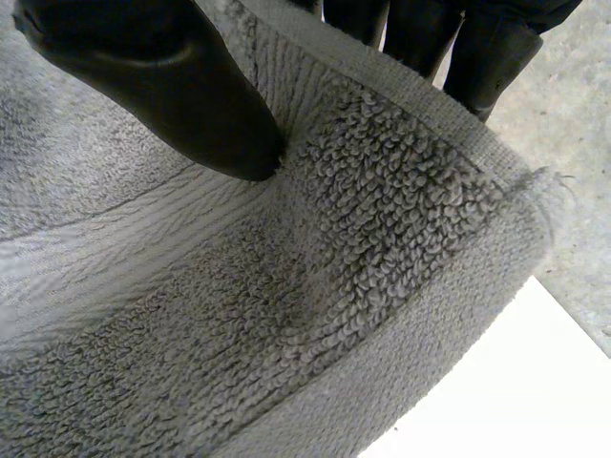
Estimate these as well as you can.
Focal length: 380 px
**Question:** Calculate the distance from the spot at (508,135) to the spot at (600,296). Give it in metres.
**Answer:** around 0.228 metres

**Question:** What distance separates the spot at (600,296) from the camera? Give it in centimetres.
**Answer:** around 45.6 centimetres

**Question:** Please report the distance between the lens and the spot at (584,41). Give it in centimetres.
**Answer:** around 41.3 centimetres

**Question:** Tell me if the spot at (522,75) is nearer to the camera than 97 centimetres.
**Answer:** yes

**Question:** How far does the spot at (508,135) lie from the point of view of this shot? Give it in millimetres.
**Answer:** around 480 millimetres

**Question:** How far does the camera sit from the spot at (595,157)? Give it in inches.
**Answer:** around 16.9 inches

